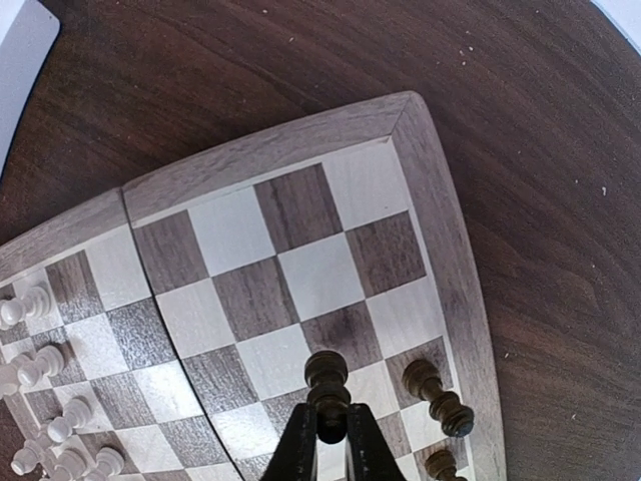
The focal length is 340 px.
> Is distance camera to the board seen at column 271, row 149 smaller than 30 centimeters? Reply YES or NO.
YES
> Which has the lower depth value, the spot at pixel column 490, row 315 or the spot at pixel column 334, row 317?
the spot at pixel column 334, row 317
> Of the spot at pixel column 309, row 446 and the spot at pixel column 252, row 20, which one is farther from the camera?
the spot at pixel column 252, row 20
